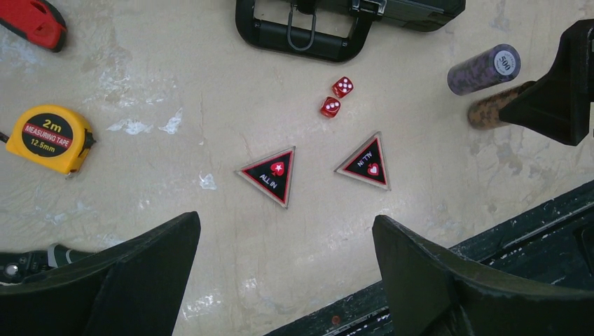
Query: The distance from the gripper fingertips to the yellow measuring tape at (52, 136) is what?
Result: approximately 25.7cm
